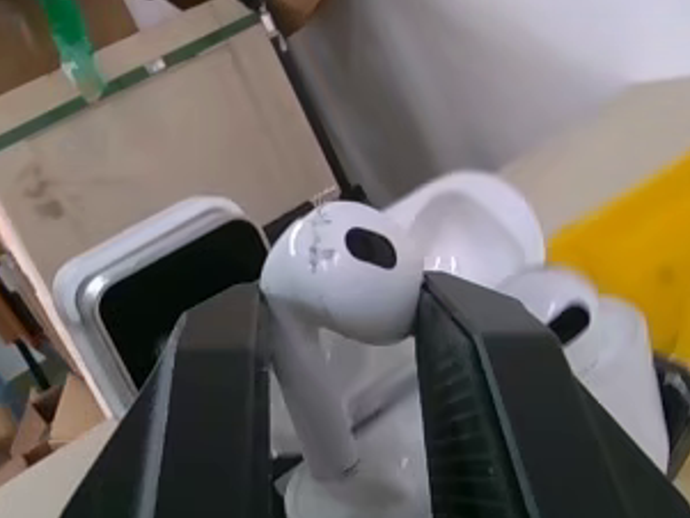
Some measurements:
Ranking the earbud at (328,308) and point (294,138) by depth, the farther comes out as point (294,138).
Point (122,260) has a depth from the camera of 201 millimetres.
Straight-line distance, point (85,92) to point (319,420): 1036 millimetres.
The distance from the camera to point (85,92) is 1066 millimetres.
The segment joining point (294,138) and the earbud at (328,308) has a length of 1136 millimetres.
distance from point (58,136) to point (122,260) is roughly 920 millimetres
